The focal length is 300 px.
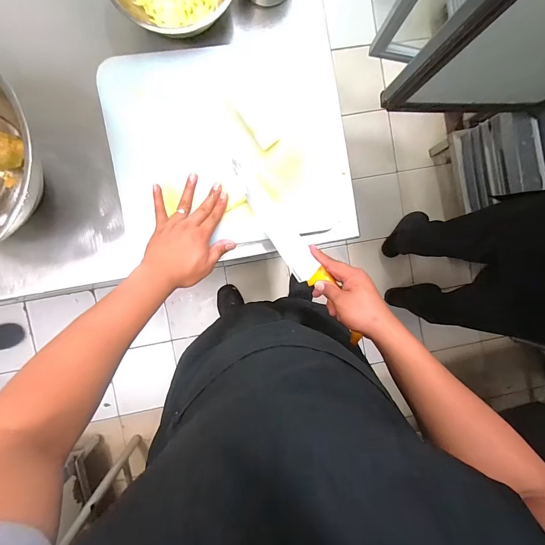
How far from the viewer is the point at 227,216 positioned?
1.735 ft

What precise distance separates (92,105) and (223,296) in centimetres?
92.9

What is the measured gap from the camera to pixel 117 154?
0.511 metres

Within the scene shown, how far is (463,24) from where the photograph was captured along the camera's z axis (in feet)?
1.864

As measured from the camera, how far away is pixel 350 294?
17.27 inches

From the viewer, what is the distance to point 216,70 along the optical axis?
0.535 meters

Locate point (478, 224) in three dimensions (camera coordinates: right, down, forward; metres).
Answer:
(0.737, -0.170, 1.065)

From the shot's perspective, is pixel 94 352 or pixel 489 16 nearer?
pixel 94 352

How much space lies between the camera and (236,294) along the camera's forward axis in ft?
4.538

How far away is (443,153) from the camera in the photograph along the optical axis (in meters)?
1.371

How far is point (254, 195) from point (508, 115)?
1.011m

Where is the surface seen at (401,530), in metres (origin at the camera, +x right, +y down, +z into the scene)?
(0.076, 0.152, 0.175)

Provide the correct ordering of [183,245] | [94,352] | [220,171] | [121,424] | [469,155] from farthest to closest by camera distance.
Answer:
[121,424] → [469,155] → [220,171] → [183,245] → [94,352]

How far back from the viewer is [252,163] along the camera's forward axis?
20.34 inches

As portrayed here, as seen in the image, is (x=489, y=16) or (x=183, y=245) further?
(x=489, y=16)

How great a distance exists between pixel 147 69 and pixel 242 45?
0.586 ft

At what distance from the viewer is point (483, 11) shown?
531mm

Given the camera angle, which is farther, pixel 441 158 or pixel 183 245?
pixel 441 158

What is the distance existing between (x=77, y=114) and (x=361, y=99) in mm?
1369

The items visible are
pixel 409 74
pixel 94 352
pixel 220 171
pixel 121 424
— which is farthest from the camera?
pixel 121 424

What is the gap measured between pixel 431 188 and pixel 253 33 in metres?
1.186

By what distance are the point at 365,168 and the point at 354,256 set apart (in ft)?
1.413

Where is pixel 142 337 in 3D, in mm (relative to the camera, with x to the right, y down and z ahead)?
(-600, 301, 1371)
